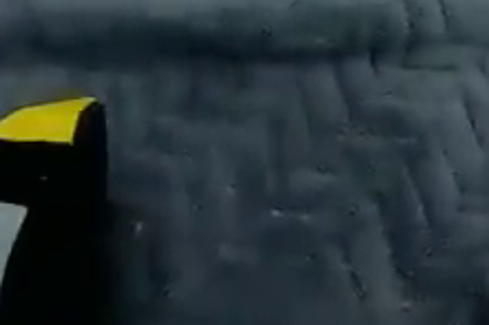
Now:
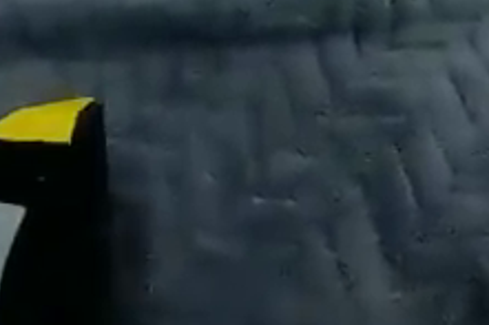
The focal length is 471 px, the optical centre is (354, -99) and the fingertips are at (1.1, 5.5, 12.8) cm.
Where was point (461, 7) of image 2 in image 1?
[474, 33]
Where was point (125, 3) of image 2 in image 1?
[146, 15]
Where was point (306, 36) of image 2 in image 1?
[325, 56]
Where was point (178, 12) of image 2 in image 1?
[200, 27]
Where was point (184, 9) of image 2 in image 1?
[208, 25]
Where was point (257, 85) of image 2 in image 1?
[279, 102]
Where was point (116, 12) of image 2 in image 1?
[138, 23]
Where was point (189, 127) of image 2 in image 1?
[209, 140]
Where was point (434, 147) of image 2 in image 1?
[445, 167]
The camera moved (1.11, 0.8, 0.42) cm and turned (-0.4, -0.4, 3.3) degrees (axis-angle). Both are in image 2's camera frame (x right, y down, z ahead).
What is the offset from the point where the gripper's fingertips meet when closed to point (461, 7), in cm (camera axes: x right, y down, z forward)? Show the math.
Same point in image 1: (474, 33)
Lens distortion: too large to triangulate
Depth ≈ 18.9 cm
Right of the camera ≈ 4.4 cm
Down from the camera ≈ 4.4 cm
Offset = (right, down, depth) − fingertips = (4.4, 4.4, 18.9) − (1.1, 5.5, 12.8) = (3.3, -1.1, 6.1) cm
Between the fingers? no
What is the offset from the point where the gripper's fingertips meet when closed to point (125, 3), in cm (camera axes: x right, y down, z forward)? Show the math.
Same point in image 1: (146, 15)
Lens distortion: too large to triangulate
Depth ≈ 15.8 cm
Right of the camera ≈ -8.6 cm
Down from the camera ≈ 3.8 cm
Offset = (right, down, depth) − fingertips = (-8.6, 3.8, 15.8) − (1.1, 5.5, 12.8) = (-9.7, -1.7, 3.0) cm
Between the fingers? no
